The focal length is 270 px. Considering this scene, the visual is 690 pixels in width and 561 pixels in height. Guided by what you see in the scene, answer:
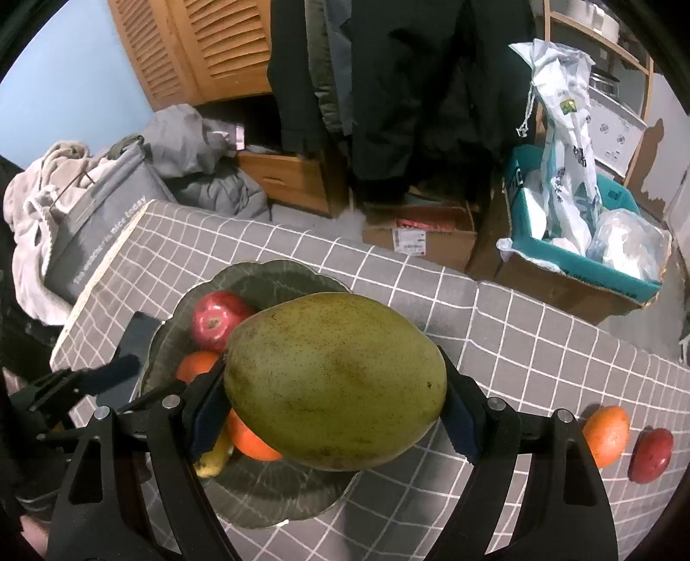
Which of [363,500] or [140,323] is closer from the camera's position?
[363,500]

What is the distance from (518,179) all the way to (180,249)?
1.816 ft

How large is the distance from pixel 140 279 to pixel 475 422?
0.451 m

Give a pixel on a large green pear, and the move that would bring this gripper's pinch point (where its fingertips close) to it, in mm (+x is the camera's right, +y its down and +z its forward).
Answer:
(336, 379), offset (0, -7, -54)

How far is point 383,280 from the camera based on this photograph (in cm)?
26.2

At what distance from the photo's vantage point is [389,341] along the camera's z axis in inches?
3.29

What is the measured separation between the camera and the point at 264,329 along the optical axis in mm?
89

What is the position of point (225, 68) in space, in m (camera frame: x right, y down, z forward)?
(-0.286, -0.556, 0.494)

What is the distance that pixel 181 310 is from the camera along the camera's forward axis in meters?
0.253

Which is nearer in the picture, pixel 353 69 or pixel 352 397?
pixel 352 397

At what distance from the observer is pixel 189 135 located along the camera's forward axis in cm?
56.9

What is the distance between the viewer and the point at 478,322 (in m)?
0.215

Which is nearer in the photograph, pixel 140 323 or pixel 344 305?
pixel 344 305

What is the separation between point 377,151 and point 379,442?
0.424m

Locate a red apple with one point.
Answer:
[651,449]

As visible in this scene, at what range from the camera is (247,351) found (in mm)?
86

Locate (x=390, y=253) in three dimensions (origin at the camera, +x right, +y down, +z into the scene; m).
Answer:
(0.060, -0.027, 0.278)

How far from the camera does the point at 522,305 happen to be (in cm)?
21.5

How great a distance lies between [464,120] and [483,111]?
4.9 centimetres
